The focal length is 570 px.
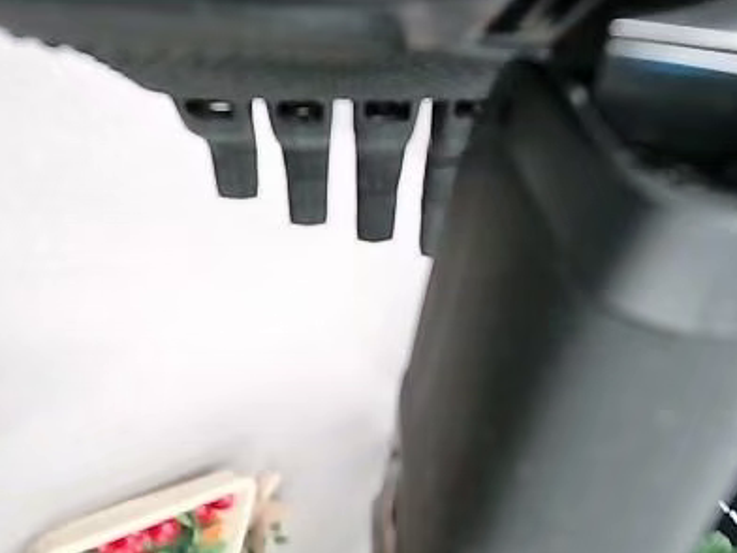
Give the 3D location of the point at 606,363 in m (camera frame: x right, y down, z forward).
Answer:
(0.026, 0.010, 0.064)

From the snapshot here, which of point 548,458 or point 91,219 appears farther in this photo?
point 91,219

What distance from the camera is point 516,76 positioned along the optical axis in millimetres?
68

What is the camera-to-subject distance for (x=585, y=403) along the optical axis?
0.07 meters

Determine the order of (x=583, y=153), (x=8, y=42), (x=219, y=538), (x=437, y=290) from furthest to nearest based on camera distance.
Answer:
(x=219, y=538)
(x=8, y=42)
(x=437, y=290)
(x=583, y=153)

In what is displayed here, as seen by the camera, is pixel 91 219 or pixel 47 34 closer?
pixel 47 34

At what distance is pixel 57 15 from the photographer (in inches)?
2.39

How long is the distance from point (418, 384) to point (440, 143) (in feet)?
0.21

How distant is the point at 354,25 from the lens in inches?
2.51

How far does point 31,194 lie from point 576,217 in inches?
28.82

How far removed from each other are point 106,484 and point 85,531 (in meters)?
0.08

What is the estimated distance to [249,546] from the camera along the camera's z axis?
128.3 cm

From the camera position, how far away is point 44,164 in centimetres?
65.2

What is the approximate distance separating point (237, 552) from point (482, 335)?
1.32m

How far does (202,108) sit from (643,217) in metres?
0.10

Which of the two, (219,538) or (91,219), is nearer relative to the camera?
(91,219)

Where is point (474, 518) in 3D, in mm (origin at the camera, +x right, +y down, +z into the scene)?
(14, 33, 78)

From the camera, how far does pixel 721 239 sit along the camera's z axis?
54 millimetres

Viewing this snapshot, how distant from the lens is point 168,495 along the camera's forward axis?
1.07 meters

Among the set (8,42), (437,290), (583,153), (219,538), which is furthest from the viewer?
(219,538)

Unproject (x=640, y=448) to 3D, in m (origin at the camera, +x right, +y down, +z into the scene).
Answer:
(0.031, 0.020, 0.068)

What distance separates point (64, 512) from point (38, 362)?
318 mm

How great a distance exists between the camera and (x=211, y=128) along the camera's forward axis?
0.13 m
